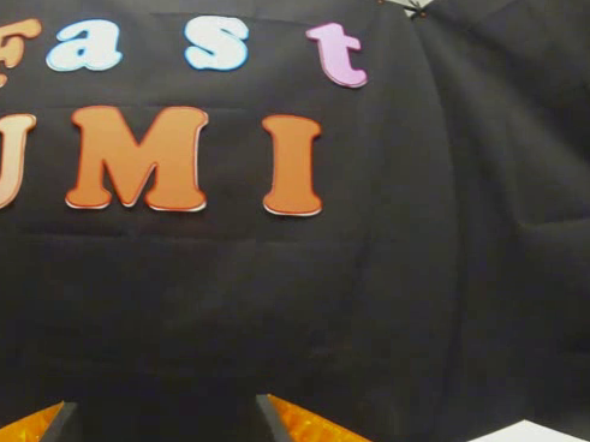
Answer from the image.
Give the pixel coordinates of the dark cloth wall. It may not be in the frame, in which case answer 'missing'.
(x=160, y=329)

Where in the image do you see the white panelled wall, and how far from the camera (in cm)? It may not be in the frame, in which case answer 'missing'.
missing

